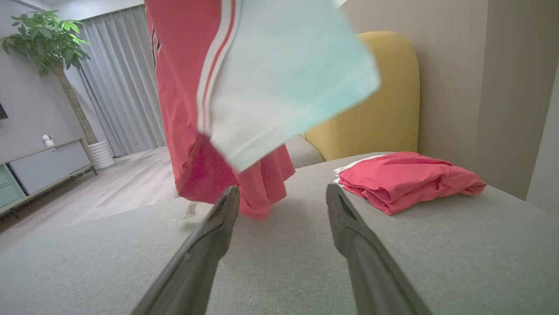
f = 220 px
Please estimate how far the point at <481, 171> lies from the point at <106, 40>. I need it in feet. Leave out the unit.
15.1

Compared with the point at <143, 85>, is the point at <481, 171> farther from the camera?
No.

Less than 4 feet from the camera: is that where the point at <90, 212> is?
No.

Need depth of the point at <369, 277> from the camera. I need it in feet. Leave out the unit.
0.2

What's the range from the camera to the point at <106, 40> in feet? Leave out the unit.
10.4

